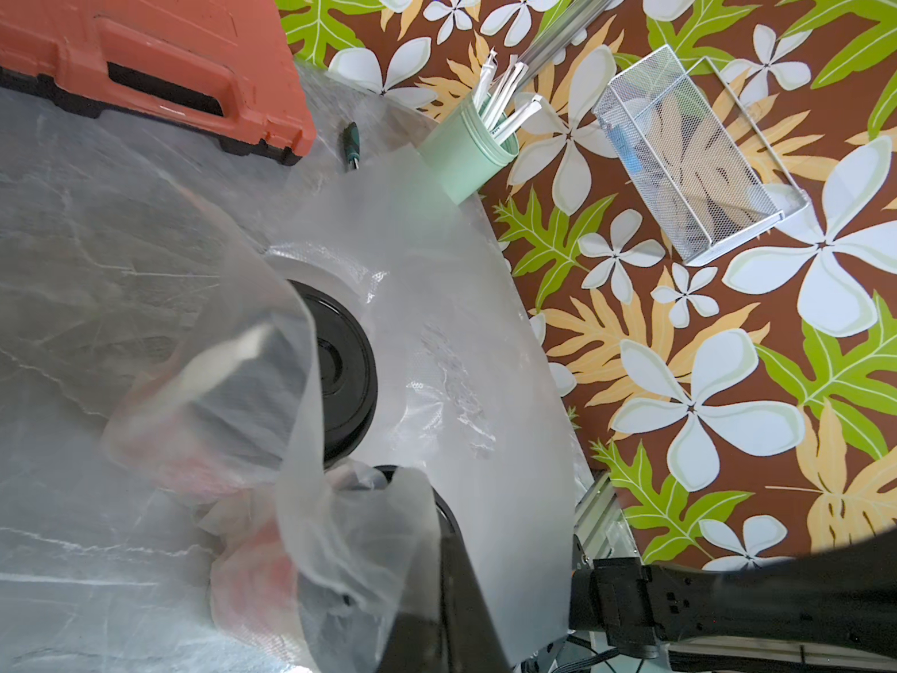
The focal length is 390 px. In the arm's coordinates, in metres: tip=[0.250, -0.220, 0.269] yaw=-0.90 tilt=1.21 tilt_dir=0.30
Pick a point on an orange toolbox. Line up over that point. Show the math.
Orange toolbox: pixel (189, 63)
Spot straight below the gripper: (163, 595)
Gap right in the image ≈ -0.123 m (measured parallel to the ground, though from here the point appears right of the landing spot)
Gap up in the image ≈ 0.367 m
Image right, in the arm's axes = (cos(yaw), sin(yaw)) = (cos(-0.90), sin(-0.90)) = (0.622, -0.783)
Image up, in the arm's axes = (-sin(yaw), cos(yaw)) = (0.783, 0.622)
Move = gap right · image right + gap up · image up = -0.123 · (0.622, -0.783) + 0.367 · (0.783, 0.622) = (0.211, 0.325) m
Goal = tip + move = (0.250, -0.220) + (0.211, 0.325) = (0.461, 0.105) m
Length of the move = √(0.211² + 0.325²) = 0.387 m
Lined up before moving (within 0.02 m)? 0.387 ≥ 0.02, so no
